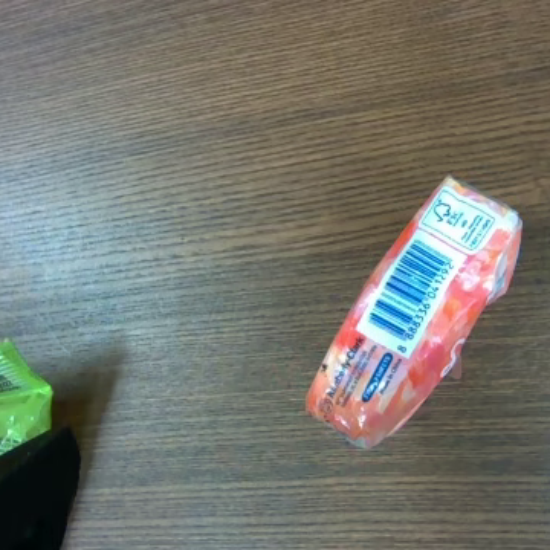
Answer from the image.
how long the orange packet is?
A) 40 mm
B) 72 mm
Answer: B
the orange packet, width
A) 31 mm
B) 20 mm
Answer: A
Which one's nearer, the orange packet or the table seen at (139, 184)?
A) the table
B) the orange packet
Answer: B
